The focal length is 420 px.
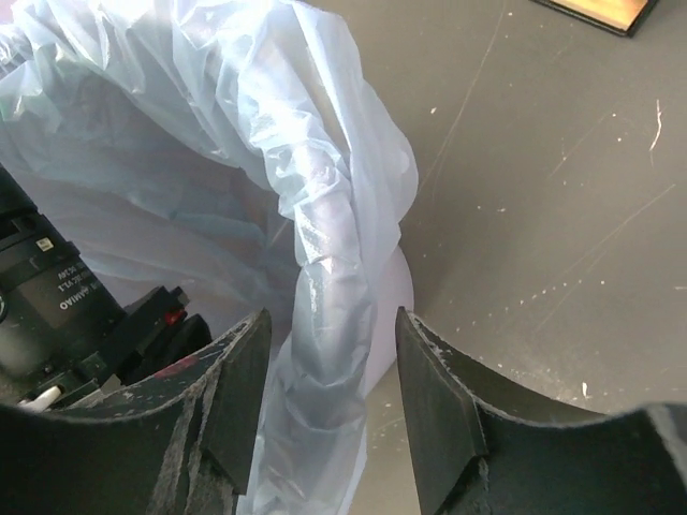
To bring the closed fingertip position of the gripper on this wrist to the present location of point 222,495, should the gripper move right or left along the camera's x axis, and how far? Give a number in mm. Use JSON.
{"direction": "left", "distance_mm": 21}

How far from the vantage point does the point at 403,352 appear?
4.99 inches

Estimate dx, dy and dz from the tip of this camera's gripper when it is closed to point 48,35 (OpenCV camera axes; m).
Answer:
(-0.114, -0.110, 0.017)

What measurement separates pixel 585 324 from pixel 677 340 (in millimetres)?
63

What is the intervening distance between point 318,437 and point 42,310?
0.107m

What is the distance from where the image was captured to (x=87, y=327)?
6.11 inches

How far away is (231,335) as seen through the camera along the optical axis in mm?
116

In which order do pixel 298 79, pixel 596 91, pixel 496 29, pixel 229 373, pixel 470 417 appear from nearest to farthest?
pixel 470 417
pixel 229 373
pixel 298 79
pixel 596 91
pixel 496 29

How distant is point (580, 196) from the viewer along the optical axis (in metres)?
0.346

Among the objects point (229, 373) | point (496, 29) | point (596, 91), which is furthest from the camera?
point (496, 29)

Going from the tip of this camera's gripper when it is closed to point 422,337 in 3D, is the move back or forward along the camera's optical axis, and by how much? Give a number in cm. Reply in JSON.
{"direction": "back", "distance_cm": 3.5}

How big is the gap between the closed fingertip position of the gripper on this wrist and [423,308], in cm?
24.6

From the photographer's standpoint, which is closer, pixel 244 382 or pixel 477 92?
pixel 244 382

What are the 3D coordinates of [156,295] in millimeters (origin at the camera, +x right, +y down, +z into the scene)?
(-85, 16, 190)

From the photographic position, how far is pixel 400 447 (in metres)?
0.380

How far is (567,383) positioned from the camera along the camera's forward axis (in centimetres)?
34.0

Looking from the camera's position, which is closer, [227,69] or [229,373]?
[229,373]

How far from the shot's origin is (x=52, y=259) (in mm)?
157

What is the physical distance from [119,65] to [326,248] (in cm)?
11.7

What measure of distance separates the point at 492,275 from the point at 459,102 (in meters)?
0.161

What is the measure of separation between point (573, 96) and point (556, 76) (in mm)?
23

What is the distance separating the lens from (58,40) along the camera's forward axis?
0.167 meters

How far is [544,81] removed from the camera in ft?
1.187

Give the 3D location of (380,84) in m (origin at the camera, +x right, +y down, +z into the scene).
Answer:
(0.036, -0.173, 0.410)

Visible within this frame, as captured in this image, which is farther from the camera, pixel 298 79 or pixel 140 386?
pixel 298 79

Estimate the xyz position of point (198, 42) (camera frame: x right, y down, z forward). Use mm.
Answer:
(-50, -76, 145)
